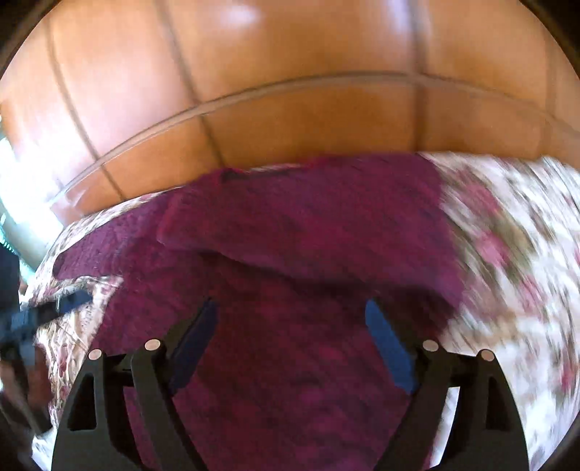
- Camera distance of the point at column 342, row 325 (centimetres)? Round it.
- Roughly 18 cm
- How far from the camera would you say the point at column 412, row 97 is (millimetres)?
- Roughly 234 mm
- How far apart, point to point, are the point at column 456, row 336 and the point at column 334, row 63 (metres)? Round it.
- Roughly 0.34 m
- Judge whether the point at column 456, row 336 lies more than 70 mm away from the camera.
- Yes
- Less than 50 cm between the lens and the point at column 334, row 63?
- Yes
